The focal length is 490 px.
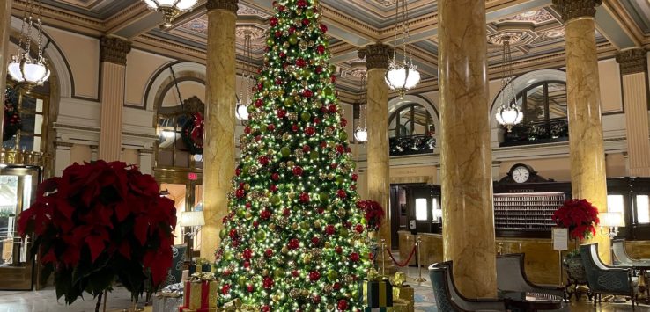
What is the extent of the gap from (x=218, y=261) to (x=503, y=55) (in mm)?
11850

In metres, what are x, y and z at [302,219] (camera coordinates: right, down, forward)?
(-0.21, 0.58, 4.47)

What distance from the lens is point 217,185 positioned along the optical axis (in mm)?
7996

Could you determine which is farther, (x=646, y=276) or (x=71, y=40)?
(x=71, y=40)

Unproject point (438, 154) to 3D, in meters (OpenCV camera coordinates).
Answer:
(3.76, -0.06, 16.16)

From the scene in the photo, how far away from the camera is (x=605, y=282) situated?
7.29 metres

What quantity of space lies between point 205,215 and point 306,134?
12.9ft

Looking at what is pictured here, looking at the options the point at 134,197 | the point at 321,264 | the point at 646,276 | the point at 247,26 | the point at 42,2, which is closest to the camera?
the point at 134,197

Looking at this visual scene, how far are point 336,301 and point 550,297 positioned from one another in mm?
2431

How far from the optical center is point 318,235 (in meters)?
4.46

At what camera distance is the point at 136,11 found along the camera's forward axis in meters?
10.2

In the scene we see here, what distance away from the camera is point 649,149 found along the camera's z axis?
12000 mm

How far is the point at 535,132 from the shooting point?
1445 cm

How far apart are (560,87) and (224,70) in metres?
10.7

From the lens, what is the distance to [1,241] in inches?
377

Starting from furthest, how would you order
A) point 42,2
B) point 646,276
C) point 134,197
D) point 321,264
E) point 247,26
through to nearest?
point 247,26, point 42,2, point 646,276, point 321,264, point 134,197

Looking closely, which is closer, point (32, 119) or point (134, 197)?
point (134, 197)

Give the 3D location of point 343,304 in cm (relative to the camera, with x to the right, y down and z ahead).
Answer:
(16, 135, 441)

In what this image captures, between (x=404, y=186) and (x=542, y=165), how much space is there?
4.18 m

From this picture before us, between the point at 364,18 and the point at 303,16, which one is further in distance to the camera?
the point at 364,18

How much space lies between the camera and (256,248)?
4516 millimetres

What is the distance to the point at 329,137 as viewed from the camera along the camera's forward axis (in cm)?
464

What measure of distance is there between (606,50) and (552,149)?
2953 mm
